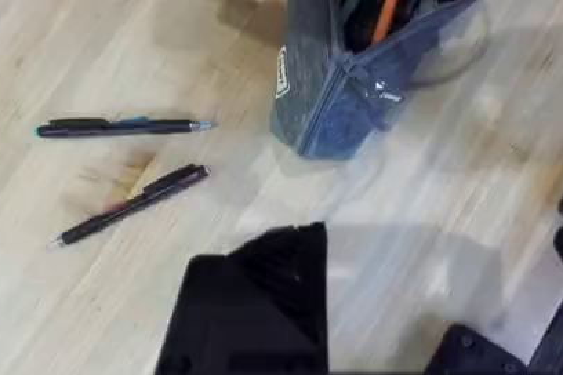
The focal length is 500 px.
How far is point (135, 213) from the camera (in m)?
0.42
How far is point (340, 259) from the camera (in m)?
0.42
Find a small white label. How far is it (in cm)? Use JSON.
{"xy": [282, 55], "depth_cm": 39.9}
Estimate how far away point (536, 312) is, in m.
0.42
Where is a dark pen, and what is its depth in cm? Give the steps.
Pixel: (186, 177)
Opposite edges: (48, 246), (207, 166)
Size in the image = √((207 - 48)² + (246 - 166)²) = 178 px
Physical size ≈ 14.7 cm
Distance from the camera = focal length · physical size / size in the image = 500 · 14.7 / 178 = 41.3 cm
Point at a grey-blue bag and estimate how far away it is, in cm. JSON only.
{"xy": [340, 87], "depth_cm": 35.1}
